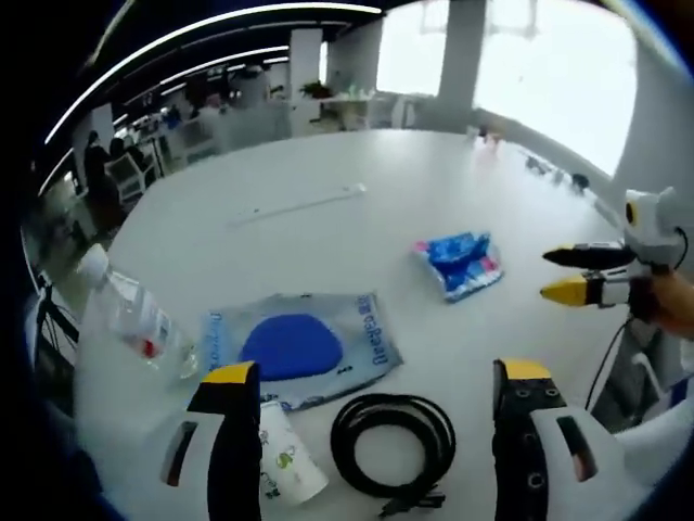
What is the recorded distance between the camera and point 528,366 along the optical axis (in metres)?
0.088

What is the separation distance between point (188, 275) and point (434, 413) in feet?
1.302

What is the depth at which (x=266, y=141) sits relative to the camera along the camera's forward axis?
1.024 m

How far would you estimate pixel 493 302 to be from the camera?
0.291 metres

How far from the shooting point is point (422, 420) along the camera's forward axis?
0.182 metres

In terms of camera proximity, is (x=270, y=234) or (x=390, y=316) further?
(x=270, y=234)

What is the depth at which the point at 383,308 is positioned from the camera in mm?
277

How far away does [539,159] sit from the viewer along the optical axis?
105.7cm

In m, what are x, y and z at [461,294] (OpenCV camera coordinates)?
(0.127, 0.038, 0.297)

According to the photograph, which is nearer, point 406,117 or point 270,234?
point 270,234

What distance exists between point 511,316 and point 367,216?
0.295m

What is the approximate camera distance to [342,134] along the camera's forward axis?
0.873 m

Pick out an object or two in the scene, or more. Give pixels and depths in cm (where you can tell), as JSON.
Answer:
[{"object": "small white cup", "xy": [285, 461]}, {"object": "blue tissue packet", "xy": [460, 263], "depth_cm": 31.3}, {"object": "long thin white strip", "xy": [299, 203], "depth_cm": 44.0}, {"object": "clear pouch", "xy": [299, 348]}, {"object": "white table", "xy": [325, 233], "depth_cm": 37.4}, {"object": "clear plastic bottle", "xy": [137, 320]}]

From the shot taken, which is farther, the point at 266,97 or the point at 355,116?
the point at 355,116

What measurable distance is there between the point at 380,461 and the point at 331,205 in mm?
418

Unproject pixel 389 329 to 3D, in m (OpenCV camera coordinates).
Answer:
(0.024, 0.072, 0.258)

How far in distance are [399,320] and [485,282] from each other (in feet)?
0.494

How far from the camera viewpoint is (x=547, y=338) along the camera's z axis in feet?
0.805
